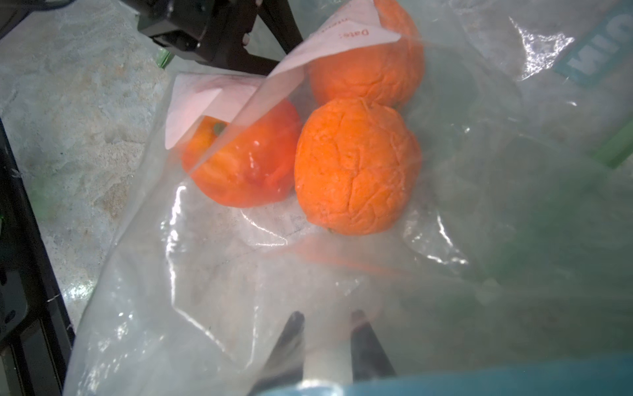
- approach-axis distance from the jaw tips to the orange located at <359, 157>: 3.5 centimetres
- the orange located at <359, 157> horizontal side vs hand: Right
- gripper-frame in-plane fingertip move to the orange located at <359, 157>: 1.6 centimetres to the right; 5.7 centimetres up
